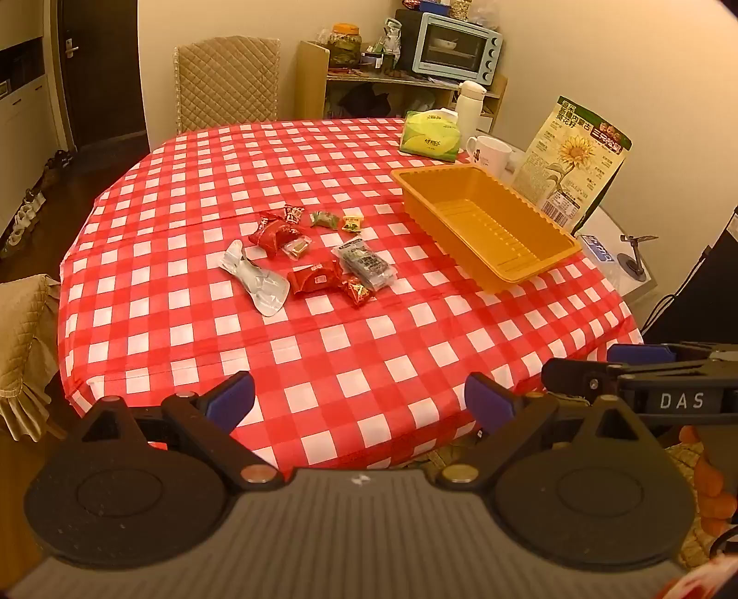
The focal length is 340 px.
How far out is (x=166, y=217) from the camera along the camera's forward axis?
1.610ft

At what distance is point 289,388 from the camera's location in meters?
0.330

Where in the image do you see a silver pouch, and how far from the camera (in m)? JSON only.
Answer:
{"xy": [258, 281], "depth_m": 0.394}

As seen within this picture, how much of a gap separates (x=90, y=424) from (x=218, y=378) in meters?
0.272

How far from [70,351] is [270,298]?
272mm

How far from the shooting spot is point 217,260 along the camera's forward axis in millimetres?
436

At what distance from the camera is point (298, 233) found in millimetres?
474

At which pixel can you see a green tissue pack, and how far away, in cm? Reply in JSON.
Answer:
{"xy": [431, 134], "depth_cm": 71.3}

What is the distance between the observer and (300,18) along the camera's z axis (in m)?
1.154

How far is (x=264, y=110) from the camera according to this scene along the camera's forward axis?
1263 millimetres

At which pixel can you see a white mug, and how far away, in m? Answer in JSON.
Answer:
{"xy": [489, 155], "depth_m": 0.674}

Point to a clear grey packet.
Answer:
[367, 263]

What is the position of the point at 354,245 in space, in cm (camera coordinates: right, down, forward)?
(-0.7, -6.2, 46.1)

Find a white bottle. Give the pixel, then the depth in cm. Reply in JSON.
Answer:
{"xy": [468, 108], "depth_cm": 75.8}

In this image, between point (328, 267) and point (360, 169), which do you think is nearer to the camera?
point (328, 267)

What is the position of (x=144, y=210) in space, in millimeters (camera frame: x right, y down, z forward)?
(-372, -139, 496)

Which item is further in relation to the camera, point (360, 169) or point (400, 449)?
point (360, 169)

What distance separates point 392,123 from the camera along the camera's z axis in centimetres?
90.5

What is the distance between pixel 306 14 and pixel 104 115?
2.264 metres

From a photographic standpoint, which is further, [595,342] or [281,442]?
[595,342]

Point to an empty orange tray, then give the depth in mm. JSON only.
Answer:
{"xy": [485, 221], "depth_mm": 591}

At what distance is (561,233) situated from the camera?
49.2cm
